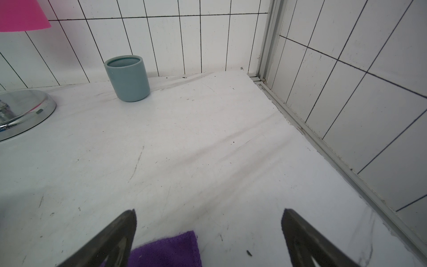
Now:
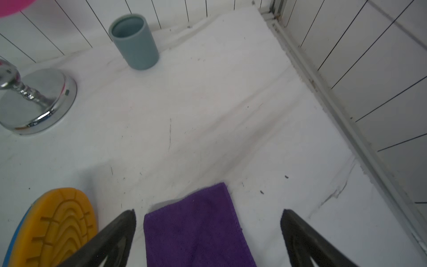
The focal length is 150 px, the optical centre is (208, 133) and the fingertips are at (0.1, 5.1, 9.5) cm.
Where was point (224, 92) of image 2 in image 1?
[209, 127]
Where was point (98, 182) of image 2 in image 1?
[12, 216]
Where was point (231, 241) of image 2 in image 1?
out of view
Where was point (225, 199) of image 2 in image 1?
[191, 259]
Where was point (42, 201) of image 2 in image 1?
out of view
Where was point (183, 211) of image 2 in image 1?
out of view
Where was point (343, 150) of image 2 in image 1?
[354, 198]
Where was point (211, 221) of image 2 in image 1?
out of view
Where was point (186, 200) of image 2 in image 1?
[130, 257]
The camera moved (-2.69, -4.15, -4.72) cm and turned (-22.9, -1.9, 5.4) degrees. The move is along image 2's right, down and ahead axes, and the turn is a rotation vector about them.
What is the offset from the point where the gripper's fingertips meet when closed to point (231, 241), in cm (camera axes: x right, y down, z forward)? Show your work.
Match in image 1: out of view, so can't triangulate
Estimated depth ≈ 18.6 cm
Right of the camera ≈ 2.9 cm
Down from the camera ≈ 12.6 cm
From the fingertips = (right, down, depth) - fingertips = (2.9, 12.6, 18.6) - (0.1, 5.1, 9.5) = (2.8, 7.5, 9.1) cm
Would the fingertips close on that exact spot? no
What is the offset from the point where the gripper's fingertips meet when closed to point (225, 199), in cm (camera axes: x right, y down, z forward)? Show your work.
Match in image 1: (191, 259)
Lens distortion: small
Corrected for the turn = (191, 259) rotated by (22.9, 1.9, -5.4) degrees = (206, 180)
Shift in x = 206 - 225 = -19 px
Pixels from centre = 206 - 208 = -2 px
Depth = (focal length × move right - pixels from centre × move ahead) / shift = (150 × (-2.69) - (-2) × (-4.72)) / (-19) = (-403.5 - 9.44) / (-19) = -412.94 / (-19) = 21.7 cm
Right of the camera ≈ 2.5 cm
Down from the camera ≈ 9.0 cm
From the fingertips = (right, down, depth) - fingertips = (2.5, 9.0, 21.7) - (0.1, 5.1, 9.5) = (2.4, 3.9, 12.2) cm
Would the fingertips close on that exact spot? no
